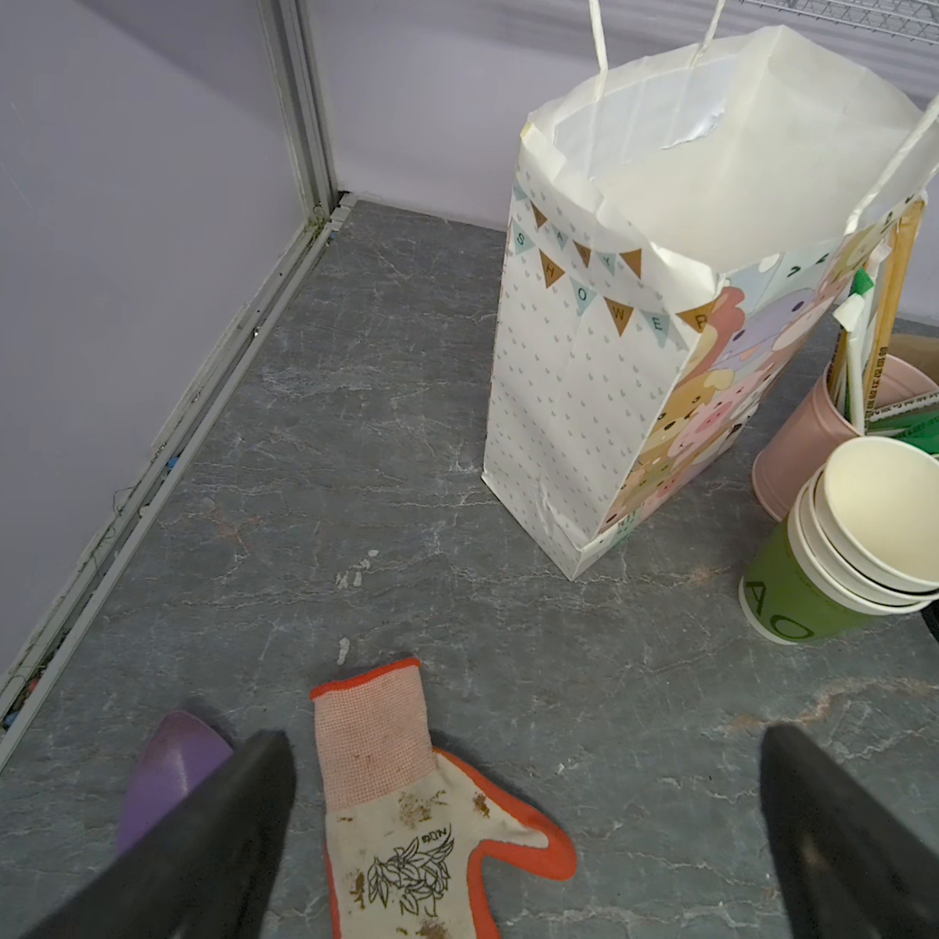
> Project the centers of the purple scoop at (185, 751) and the orange-and-white glove at (419, 816) onto the image's horizontal axis. Which end of the resulting interval, right or left, comes from the purple scoop at (185, 751)?
Left.
> Would it be wrong to say the purple scoop at (185, 751) is in the left half of the picture?
No.
> If the camera image were accidentally flipped horizontally once, which side of the gripper would the orange-and-white glove at (419, 816) be on, right or left?
Right.
